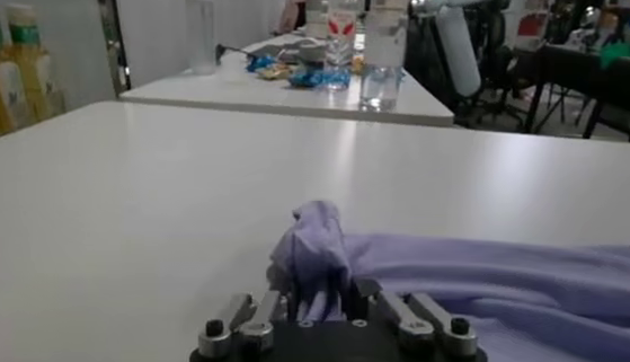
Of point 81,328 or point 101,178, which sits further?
point 101,178

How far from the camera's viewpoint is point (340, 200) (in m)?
0.337

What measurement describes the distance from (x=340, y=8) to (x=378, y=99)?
239 millimetres

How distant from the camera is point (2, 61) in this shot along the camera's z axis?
0.596 meters

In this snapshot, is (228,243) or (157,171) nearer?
(228,243)

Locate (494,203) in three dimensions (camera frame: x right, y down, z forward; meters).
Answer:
(0.164, 0.021, 0.341)

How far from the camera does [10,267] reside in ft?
0.773

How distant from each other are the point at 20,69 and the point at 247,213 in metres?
0.595

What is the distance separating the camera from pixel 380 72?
0.634 metres

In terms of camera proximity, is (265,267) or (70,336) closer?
(70,336)

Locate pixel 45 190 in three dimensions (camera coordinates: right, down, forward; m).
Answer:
(-0.248, 0.008, 0.331)

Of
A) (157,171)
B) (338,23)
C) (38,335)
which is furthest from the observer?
(338,23)

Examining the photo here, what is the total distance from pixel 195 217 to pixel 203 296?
0.094m

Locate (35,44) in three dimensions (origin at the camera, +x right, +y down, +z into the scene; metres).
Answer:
(-0.507, -0.246, 0.660)

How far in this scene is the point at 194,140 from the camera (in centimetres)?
45.3

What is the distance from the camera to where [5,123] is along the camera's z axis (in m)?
0.589

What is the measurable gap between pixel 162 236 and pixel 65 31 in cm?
70.0

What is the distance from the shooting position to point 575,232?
11.94 inches

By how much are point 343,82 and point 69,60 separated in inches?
22.11

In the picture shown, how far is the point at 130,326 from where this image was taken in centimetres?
19.7

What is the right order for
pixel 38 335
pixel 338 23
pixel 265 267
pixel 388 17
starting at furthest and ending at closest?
pixel 338 23 → pixel 388 17 → pixel 265 267 → pixel 38 335

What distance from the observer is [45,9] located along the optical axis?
71.6 cm

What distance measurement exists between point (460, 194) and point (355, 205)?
10.5cm
